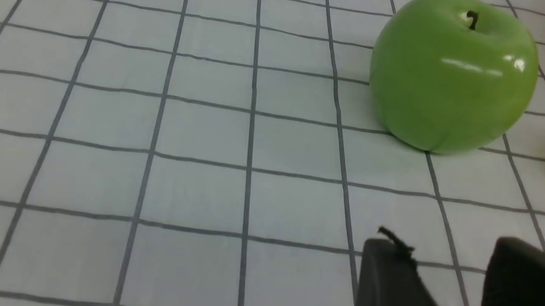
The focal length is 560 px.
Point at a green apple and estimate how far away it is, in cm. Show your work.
Position in the image: (455, 64)
Endpoints: (375, 43), (526, 106)
Size in the image = √((526 − 375)² + (106 − 43)²) = 164 px
Actual size ≈ 7.8 cm
Depth = focal length × actual size ÷ size in the image = 560 × 7.8 ÷ 164 = 26.6 cm
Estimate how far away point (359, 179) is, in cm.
27.9
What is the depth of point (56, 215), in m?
0.237
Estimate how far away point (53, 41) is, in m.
0.318
